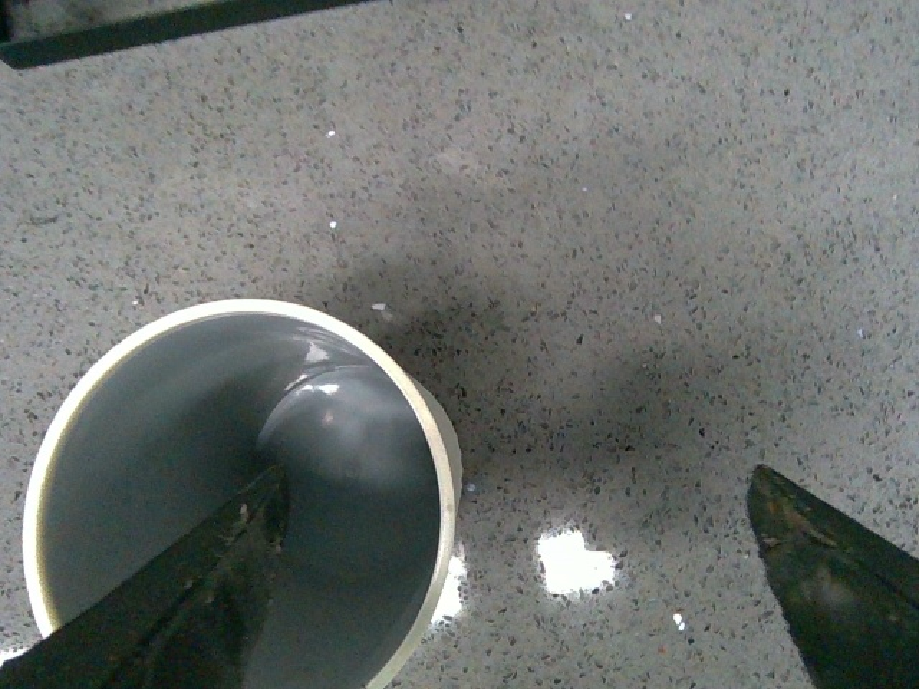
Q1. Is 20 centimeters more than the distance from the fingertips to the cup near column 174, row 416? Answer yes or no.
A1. Yes

